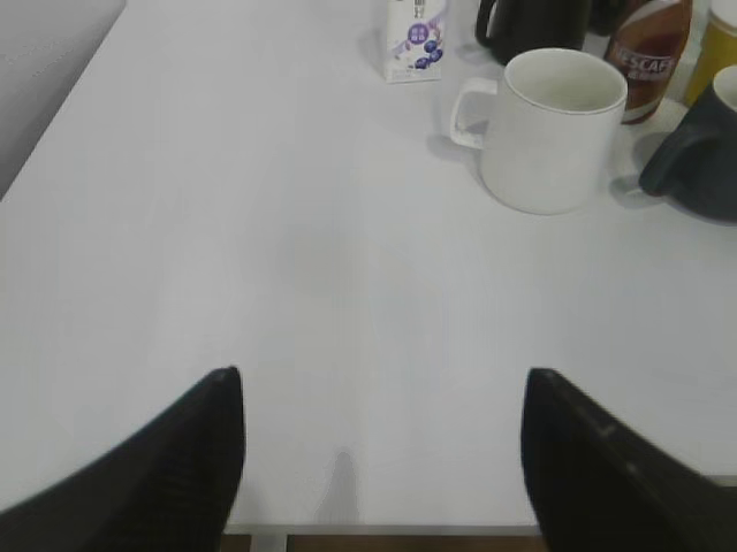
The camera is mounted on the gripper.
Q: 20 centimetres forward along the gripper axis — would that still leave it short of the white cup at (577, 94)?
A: Yes.
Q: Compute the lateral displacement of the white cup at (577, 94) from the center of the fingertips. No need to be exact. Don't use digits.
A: Fifteen centimetres right.
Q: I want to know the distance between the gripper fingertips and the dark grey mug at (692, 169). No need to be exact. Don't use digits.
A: Thirty-seven centimetres.
